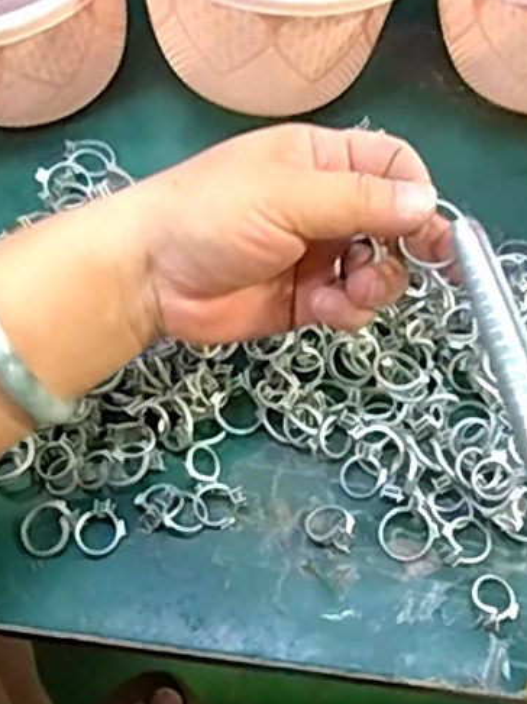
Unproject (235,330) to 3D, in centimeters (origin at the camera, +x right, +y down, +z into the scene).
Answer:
(-1.0, -0.7, 30.3)

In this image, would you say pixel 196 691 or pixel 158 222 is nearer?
pixel 158 222

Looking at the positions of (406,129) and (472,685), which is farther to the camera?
(406,129)

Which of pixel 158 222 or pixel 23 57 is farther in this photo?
pixel 23 57

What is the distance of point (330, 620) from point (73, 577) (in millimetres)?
108

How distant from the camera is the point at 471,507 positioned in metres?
0.329

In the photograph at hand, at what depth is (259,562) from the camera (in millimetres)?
333

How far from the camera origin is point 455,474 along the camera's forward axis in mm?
330

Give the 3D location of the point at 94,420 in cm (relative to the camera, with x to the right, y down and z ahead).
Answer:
(-7.3, 3.1, 36.9)

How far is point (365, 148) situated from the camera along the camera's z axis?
0.300m

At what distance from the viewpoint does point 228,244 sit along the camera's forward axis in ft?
0.881

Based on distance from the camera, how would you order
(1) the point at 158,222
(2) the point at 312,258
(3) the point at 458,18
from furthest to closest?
(3) the point at 458,18 > (2) the point at 312,258 > (1) the point at 158,222

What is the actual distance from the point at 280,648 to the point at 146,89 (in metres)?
0.318

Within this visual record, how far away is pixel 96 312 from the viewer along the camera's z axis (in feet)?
0.929

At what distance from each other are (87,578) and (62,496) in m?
0.037

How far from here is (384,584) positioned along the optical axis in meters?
0.322

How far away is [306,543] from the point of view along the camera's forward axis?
333mm

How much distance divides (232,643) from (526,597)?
11.8cm

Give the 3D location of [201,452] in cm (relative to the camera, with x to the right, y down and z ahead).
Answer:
(-2.6, 4.4, 35.8)

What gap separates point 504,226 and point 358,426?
14.1 centimetres

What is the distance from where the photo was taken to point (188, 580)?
33.5 centimetres

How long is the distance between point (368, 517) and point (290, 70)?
0.733 ft

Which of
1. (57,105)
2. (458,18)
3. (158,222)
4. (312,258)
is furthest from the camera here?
(57,105)
